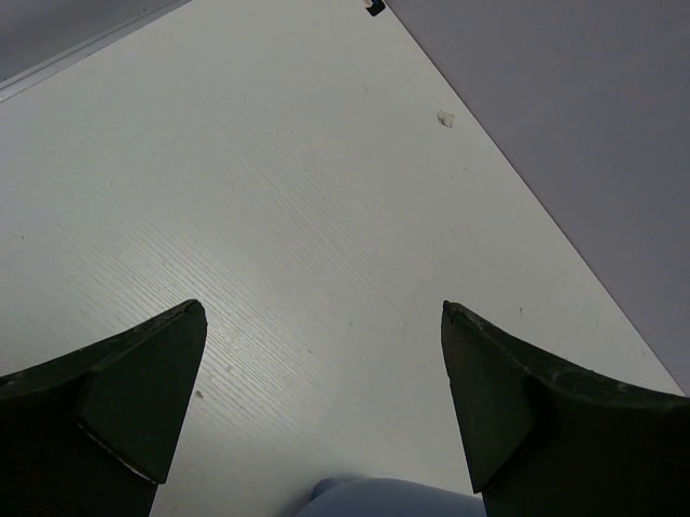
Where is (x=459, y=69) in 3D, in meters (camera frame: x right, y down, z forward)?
(0.159, -0.249, 0.542)

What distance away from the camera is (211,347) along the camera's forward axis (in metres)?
0.338

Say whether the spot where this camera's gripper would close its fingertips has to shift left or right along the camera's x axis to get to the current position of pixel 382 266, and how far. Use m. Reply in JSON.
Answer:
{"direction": "right", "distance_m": 0.053}

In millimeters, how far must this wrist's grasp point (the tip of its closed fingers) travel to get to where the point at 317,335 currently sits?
243

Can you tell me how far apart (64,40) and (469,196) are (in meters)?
0.443

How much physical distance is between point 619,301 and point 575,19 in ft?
1.395

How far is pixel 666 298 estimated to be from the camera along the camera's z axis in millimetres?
604

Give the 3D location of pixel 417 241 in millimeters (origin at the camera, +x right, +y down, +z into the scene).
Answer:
(91, -23, 474)

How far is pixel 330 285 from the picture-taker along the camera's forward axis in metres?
0.406

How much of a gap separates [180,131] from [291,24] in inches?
7.37

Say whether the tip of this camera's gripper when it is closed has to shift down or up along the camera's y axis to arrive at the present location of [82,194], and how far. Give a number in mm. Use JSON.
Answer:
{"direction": "up", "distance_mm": 68}

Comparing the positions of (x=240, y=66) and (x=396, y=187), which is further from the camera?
(x=396, y=187)

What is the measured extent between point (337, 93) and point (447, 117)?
0.544ft

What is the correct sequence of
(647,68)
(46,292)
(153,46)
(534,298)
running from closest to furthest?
1. (46,292)
2. (153,46)
3. (647,68)
4. (534,298)

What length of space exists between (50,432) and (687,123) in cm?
59.5

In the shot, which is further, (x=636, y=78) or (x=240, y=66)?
(x=636, y=78)

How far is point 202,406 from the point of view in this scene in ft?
1.066

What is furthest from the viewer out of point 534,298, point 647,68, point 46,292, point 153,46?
point 534,298

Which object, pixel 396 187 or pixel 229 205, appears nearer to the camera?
pixel 229 205

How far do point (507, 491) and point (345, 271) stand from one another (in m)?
0.329

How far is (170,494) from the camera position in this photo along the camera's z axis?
30.2 centimetres

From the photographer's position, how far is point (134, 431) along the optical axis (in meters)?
0.097

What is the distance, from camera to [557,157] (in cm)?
55.2

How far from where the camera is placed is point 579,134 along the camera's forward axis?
1.693 feet

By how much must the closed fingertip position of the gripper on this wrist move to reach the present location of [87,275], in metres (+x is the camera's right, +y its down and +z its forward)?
(-0.175, -0.008, 0.155)

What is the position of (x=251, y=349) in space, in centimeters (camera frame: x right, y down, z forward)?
(-7.1, 7.3, 35.4)

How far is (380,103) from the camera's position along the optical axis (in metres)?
0.489
